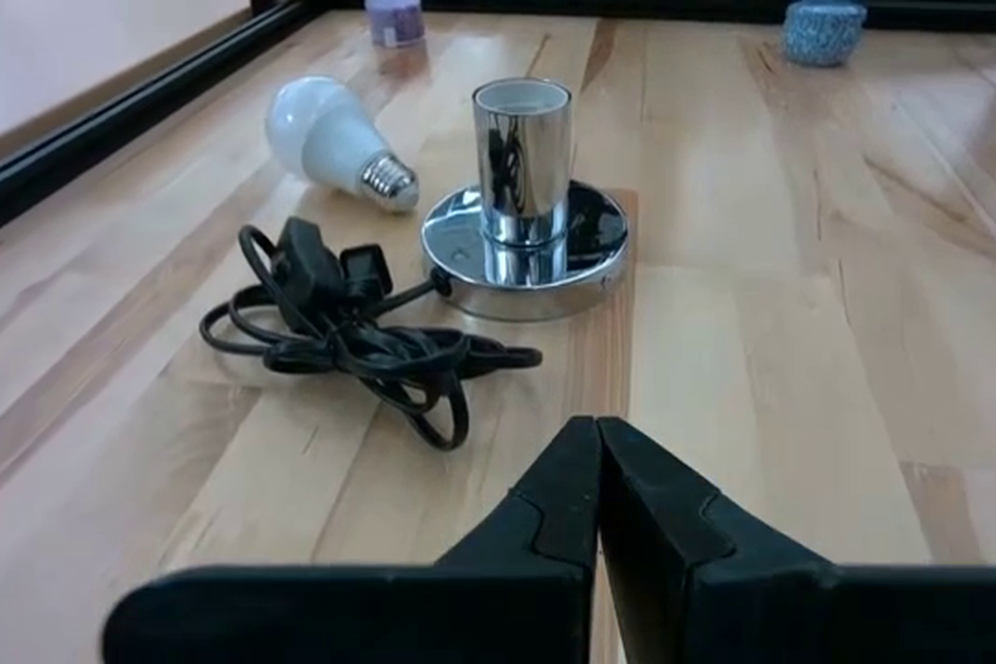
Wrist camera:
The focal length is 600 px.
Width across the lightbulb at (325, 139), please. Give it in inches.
1.7in
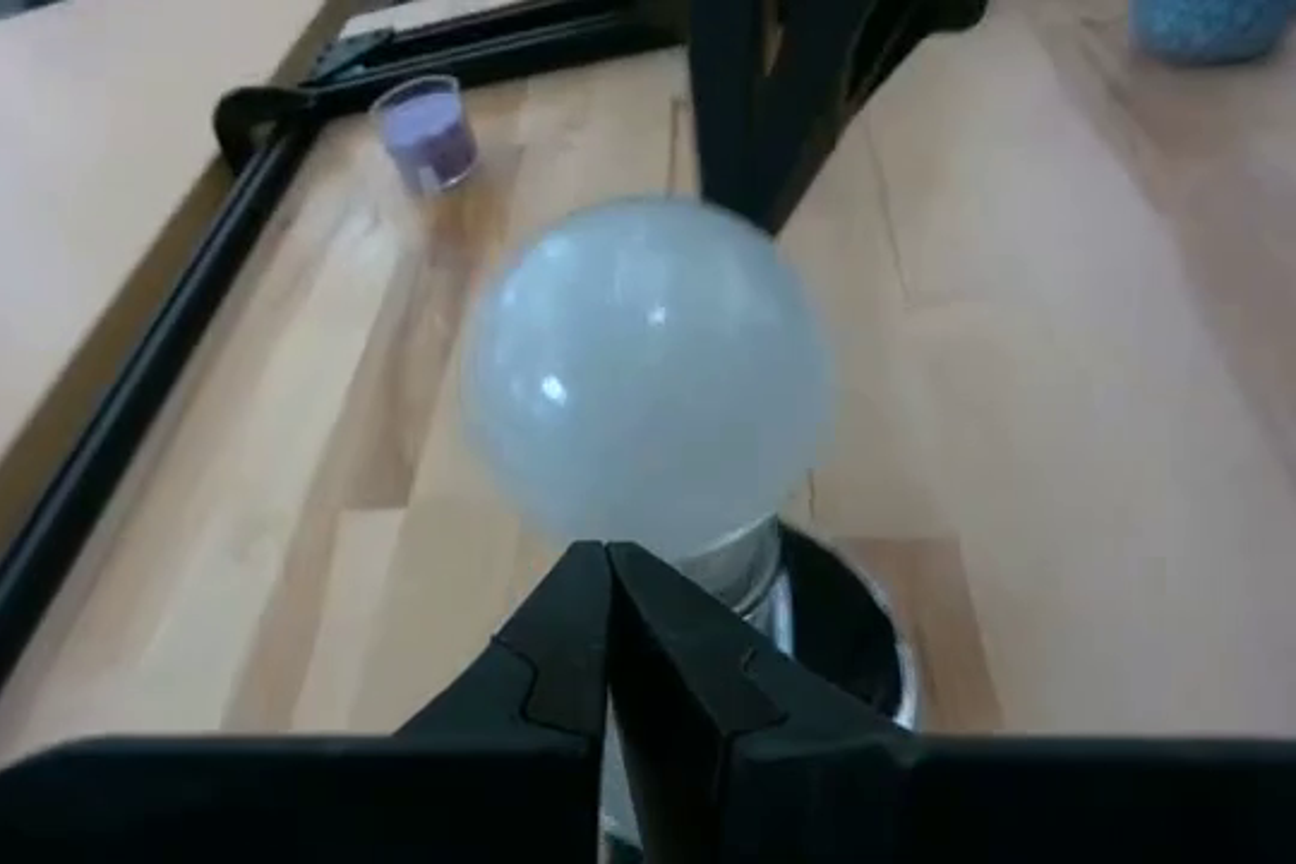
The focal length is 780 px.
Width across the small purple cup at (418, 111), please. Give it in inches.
1.8in
